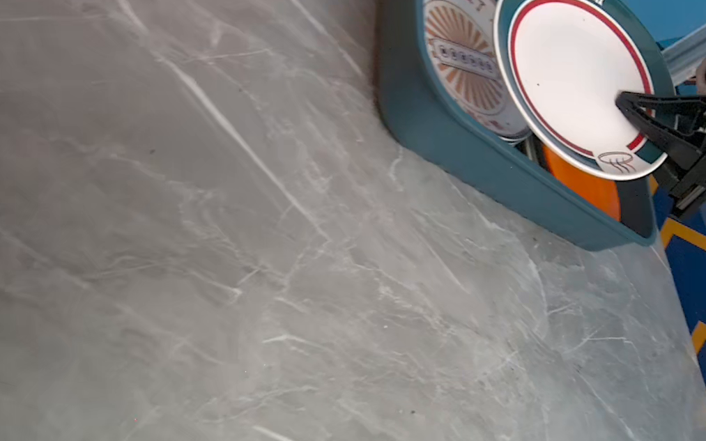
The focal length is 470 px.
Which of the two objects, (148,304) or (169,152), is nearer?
(148,304)

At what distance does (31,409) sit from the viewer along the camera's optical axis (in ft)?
0.658

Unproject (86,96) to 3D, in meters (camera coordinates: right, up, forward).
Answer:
(-0.128, 0.056, 0.258)

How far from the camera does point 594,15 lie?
1.330 ft

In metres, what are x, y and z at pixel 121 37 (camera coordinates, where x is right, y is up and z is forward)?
(-0.120, 0.090, 0.281)

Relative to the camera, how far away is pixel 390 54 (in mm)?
361

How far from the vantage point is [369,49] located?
0.400 metres

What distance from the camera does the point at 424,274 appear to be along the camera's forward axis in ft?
1.140

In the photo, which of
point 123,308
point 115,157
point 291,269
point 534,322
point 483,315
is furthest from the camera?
point 534,322

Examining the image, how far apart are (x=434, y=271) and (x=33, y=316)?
0.786 feet

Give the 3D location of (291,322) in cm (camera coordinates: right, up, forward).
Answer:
(-3.3, -5.6, 27.5)

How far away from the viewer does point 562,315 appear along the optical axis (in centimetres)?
43.7

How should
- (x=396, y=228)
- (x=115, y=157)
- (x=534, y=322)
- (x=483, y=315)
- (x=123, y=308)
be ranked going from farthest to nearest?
(x=534, y=322) → (x=483, y=315) → (x=396, y=228) → (x=115, y=157) → (x=123, y=308)

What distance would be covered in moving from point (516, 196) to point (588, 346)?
0.176 m

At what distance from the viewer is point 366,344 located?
297 mm

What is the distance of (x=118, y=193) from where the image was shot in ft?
0.819

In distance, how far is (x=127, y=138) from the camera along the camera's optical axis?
0.262m

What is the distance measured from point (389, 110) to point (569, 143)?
142 millimetres

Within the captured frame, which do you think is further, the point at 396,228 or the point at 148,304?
the point at 396,228

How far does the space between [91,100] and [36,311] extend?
10.1 centimetres

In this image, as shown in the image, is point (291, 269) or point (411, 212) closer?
point (291, 269)

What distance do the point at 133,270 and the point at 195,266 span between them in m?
0.028

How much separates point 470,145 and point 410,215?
0.221 ft
